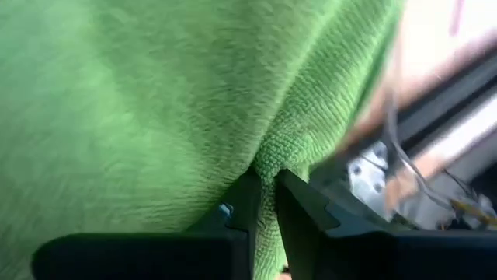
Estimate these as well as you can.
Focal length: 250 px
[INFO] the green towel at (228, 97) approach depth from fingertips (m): 0.009
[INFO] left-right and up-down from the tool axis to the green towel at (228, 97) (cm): 1.8 to the left; 3.5 up
